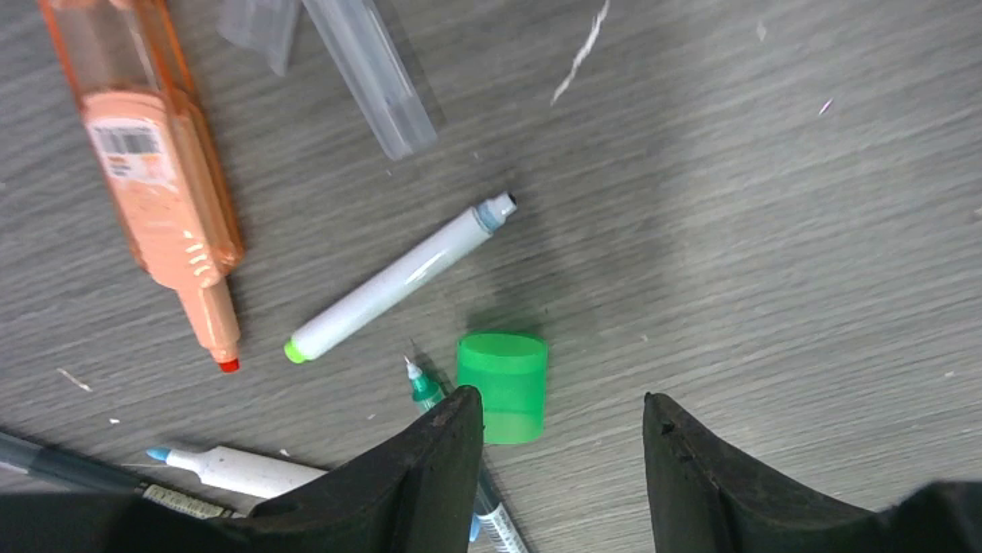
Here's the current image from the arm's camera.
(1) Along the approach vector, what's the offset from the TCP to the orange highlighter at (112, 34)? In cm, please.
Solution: 4.8 cm
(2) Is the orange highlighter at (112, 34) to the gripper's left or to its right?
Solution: Left
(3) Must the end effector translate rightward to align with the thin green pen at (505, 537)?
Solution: No
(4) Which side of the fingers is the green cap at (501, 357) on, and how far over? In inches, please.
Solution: Left: 0.6 in
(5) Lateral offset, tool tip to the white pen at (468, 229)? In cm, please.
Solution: Left: 2.4 cm
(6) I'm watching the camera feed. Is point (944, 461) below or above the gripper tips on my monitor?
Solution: Below
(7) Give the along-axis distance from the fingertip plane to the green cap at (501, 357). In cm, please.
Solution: 1.4 cm
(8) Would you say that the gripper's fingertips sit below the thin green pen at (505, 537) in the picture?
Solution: No
